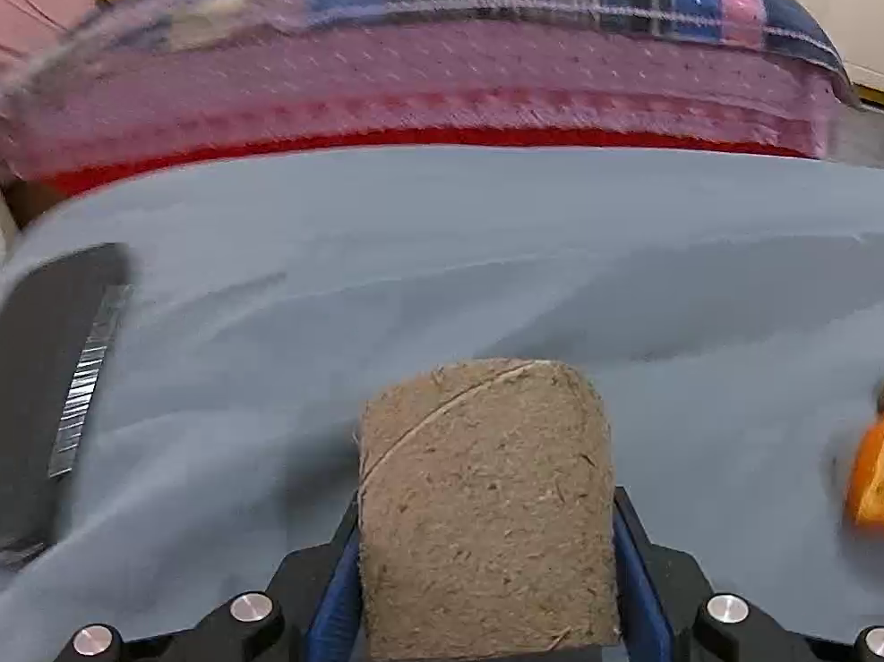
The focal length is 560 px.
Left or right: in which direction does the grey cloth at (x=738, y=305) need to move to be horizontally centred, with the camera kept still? Left
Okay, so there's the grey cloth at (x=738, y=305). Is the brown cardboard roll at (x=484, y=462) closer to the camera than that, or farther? Closer
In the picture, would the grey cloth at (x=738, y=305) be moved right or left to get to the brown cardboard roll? Left
